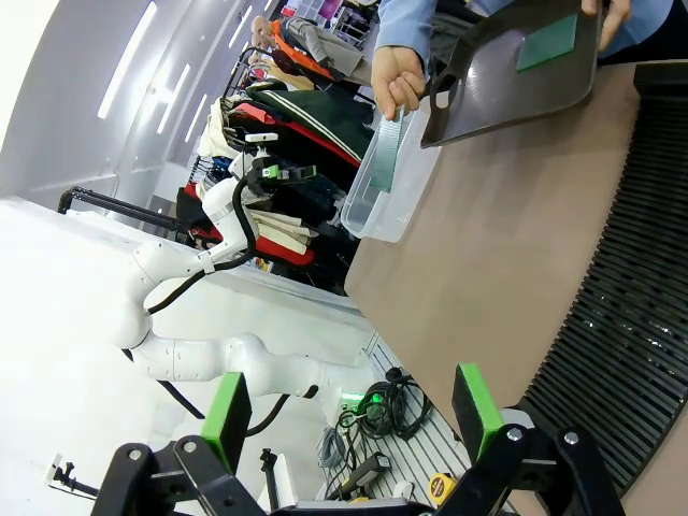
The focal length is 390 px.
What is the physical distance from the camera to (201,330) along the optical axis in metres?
1.925

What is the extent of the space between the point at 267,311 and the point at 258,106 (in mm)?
1056

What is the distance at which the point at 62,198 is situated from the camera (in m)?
1.817

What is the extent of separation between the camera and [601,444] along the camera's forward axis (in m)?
0.291

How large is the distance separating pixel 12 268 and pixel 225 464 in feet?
7.589

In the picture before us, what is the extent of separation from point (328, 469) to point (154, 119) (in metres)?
4.741

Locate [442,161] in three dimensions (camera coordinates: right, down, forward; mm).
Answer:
(214, -229, 817)

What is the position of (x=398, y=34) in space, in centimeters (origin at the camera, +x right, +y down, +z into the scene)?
(7.7, -33.5, 49.2)

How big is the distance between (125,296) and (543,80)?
0.908 metres

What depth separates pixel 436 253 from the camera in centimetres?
72.8

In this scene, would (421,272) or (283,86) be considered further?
(283,86)

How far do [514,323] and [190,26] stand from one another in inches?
203.68

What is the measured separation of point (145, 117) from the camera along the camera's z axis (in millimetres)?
3924

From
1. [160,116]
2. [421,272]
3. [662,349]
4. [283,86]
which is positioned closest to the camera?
[662,349]

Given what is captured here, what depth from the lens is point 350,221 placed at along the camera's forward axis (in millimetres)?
946

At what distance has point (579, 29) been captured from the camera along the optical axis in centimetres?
36.9

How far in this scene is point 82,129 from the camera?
2.428 meters

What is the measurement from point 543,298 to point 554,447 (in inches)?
16.03

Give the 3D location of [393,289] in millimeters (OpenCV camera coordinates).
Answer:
(107, 52, 841)

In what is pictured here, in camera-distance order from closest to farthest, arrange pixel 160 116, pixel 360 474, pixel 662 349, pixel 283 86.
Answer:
1. pixel 662 349
2. pixel 360 474
3. pixel 283 86
4. pixel 160 116

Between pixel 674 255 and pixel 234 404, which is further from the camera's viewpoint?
pixel 674 255

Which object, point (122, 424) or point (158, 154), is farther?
point (158, 154)

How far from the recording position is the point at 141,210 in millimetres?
2066
